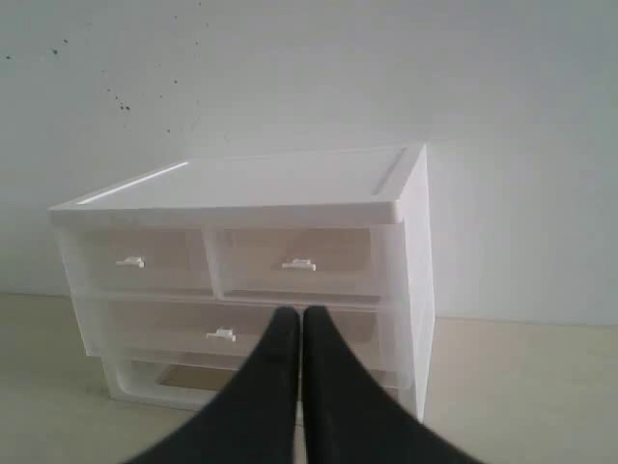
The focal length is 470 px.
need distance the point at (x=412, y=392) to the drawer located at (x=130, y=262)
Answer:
around 0.293 m
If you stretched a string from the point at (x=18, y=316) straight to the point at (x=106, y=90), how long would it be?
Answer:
around 0.428 m
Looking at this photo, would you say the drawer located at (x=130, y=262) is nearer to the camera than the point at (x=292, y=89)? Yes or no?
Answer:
yes
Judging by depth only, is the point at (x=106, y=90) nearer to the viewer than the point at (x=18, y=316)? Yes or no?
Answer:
yes
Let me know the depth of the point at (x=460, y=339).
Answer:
around 0.594 m
